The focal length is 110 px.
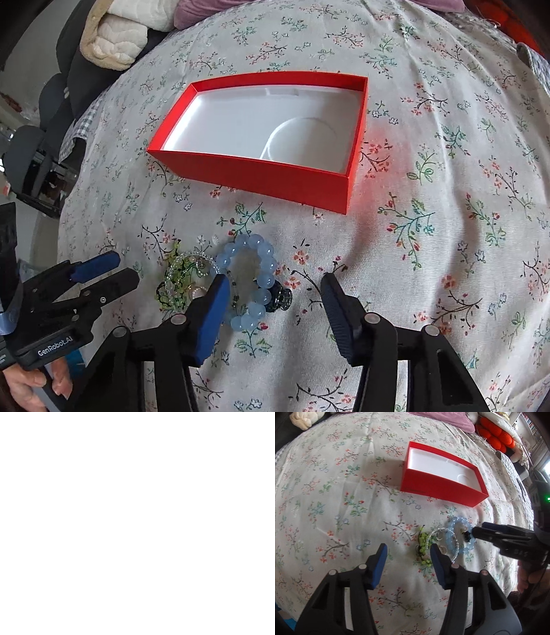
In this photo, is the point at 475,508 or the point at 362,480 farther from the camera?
the point at 475,508

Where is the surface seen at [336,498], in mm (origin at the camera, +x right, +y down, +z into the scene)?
(-124, -37, 149)

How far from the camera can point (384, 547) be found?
11.1 centimetres

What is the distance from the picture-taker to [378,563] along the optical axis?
8.4 centimetres

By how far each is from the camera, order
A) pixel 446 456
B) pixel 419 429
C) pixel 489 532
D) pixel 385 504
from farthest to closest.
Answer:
pixel 419 429 > pixel 446 456 > pixel 385 504 > pixel 489 532

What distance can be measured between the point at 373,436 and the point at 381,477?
161 mm

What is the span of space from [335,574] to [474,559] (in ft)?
0.722

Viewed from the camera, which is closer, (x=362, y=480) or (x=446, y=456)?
(x=362, y=480)

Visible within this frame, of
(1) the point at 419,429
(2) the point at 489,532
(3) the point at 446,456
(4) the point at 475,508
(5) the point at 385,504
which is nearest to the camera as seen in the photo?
(2) the point at 489,532

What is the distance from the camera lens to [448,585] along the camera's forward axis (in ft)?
0.211

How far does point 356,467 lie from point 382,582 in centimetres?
21.3

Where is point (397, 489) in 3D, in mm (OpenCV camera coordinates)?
(-20, -54, 185)

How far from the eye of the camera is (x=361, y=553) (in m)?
0.137

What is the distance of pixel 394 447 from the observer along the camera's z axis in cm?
21.9

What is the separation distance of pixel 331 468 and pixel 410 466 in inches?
6.80

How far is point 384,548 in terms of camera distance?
10.9 centimetres

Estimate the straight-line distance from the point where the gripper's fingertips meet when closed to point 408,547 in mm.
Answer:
27

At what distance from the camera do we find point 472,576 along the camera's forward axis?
65 millimetres

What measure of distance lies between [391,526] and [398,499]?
0.049 m

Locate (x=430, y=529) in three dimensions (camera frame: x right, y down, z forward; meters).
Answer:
(0.037, 0.016, 0.173)

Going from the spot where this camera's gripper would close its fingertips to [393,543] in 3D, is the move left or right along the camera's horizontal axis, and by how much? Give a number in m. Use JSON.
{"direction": "left", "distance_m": 0.021}

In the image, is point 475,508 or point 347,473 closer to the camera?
point 347,473

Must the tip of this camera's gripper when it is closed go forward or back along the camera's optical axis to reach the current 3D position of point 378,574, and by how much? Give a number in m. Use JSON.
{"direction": "back", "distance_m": 0.053}

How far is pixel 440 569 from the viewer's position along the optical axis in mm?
81

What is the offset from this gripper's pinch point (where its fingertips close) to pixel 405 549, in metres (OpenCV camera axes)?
(-0.003, 0.010, 0.024)

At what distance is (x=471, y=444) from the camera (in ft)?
1.008

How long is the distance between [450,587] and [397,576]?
9.2 cm
